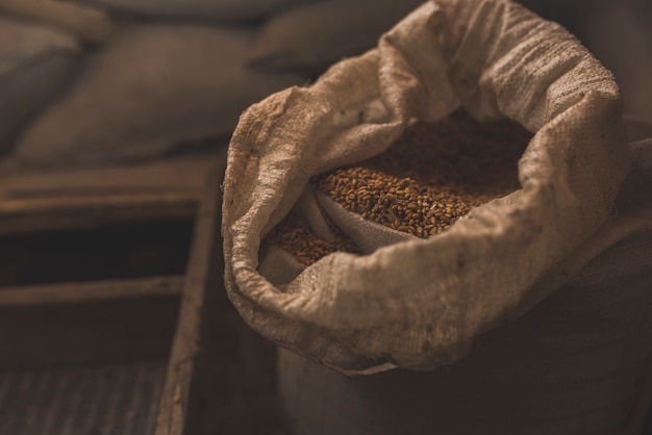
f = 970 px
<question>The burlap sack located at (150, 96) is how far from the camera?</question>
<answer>193.8 cm</answer>
